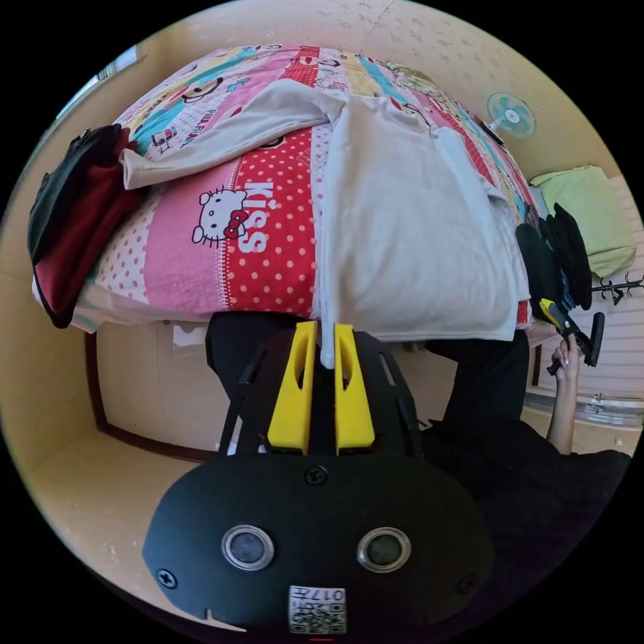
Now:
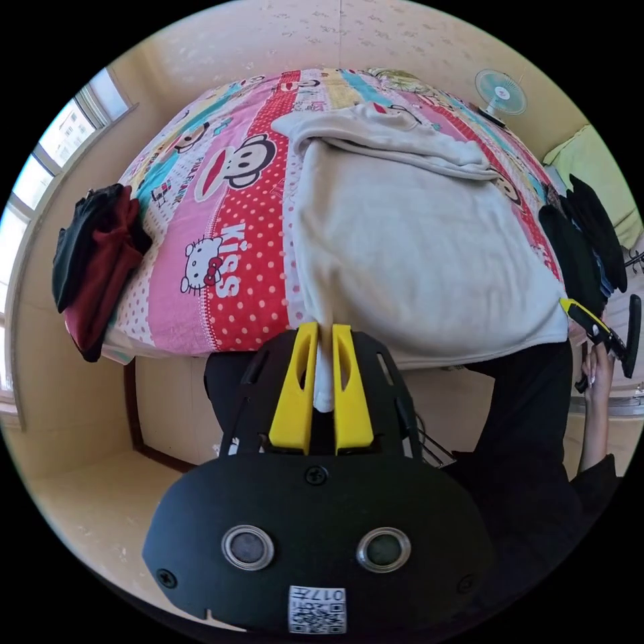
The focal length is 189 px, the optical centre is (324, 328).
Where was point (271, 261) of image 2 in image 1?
[302, 225]
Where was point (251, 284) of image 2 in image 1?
[280, 243]
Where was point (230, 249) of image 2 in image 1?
[257, 205]
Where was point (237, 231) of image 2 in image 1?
[264, 188]
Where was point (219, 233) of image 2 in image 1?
[242, 187]
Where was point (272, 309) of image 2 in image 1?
[300, 271]
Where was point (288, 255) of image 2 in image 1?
[317, 223]
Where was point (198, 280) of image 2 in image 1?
[217, 231]
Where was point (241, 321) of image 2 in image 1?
[264, 279]
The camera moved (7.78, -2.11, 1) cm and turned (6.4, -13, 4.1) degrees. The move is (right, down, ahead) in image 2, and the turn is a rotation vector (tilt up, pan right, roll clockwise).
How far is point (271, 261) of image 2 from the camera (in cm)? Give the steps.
Same point in image 1: (302, 225)
Lens distortion: too large to triangulate
Depth ≈ 21.3 cm
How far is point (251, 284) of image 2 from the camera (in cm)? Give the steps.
Same point in image 1: (280, 243)
Lens distortion: small
Corrected for the turn = (280, 243) rotated by (-6.4, 13, -4.1) degrees = (320, 271)
Disparity in x = 320 − 251 = 69 px
Pixels from centre = 320 − 324 = -4 px
Depth = (focal length × move right − pixels from centre × move ahead) ÷ disparity = (189 × 7.78 − (-4) × 1) ÷ 69 = (1470.42 − (-4)) ÷ 69 = 1474.42 ÷ 69 = 21.4 cm
